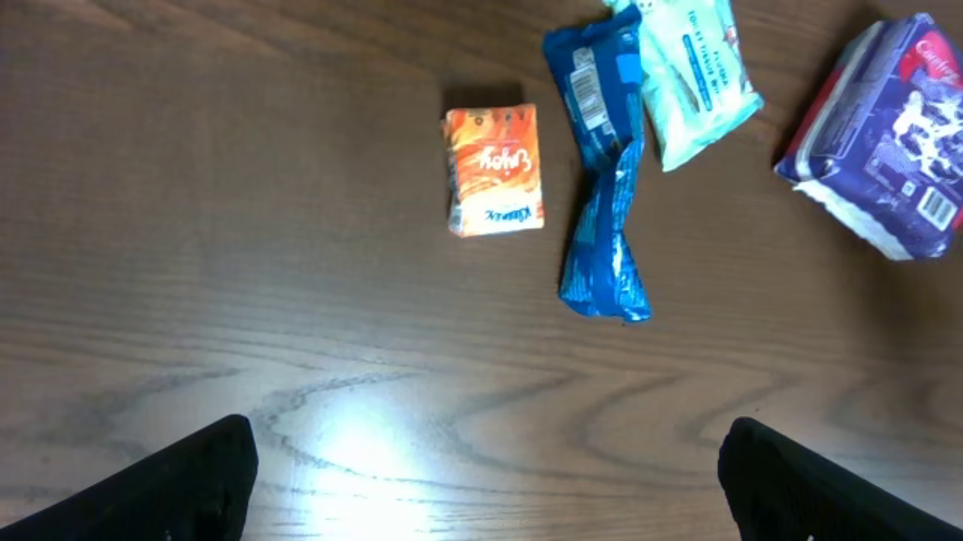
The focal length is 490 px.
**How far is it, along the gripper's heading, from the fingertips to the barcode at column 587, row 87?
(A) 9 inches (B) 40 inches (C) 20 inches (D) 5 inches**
A

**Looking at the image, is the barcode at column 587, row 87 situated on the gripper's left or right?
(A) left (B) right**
B

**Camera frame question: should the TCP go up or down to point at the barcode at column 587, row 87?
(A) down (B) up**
B

